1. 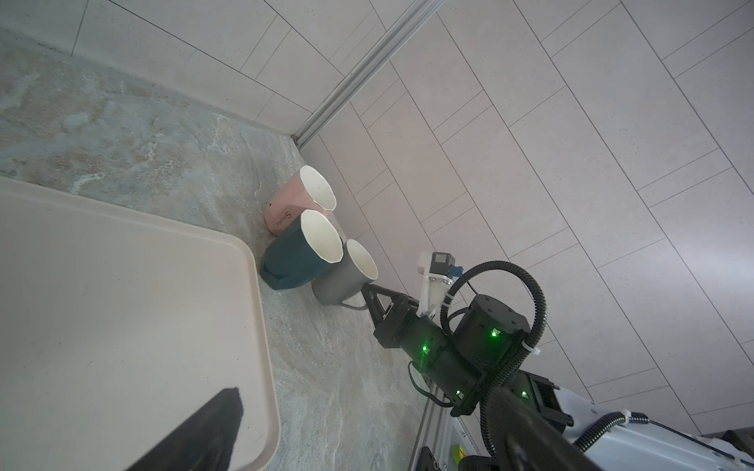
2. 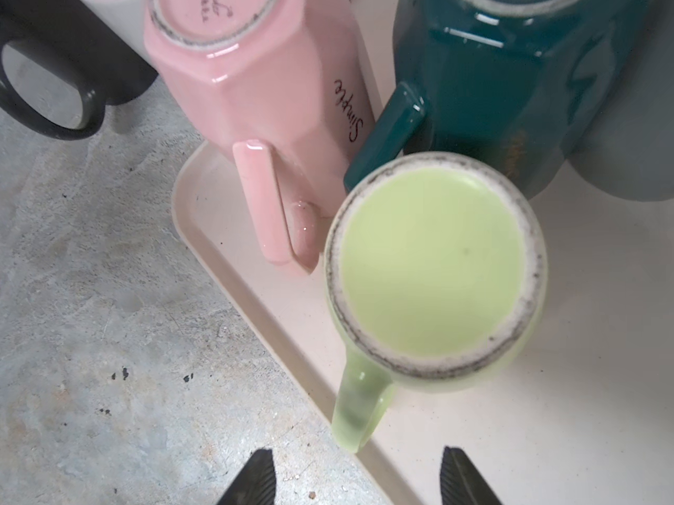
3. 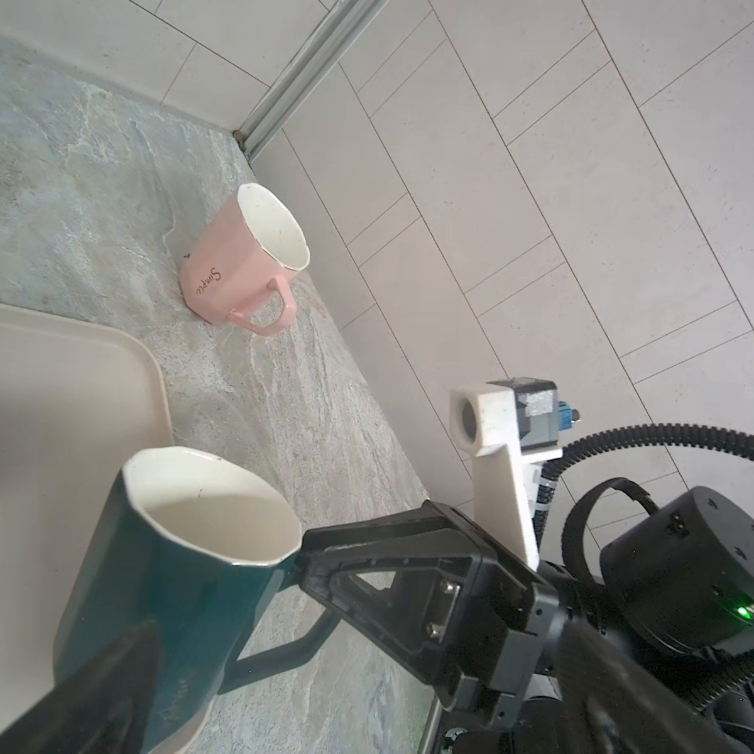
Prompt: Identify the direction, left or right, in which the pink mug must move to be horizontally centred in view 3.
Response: right

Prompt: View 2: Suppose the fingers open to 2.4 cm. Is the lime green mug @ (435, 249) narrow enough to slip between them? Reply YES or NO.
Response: NO

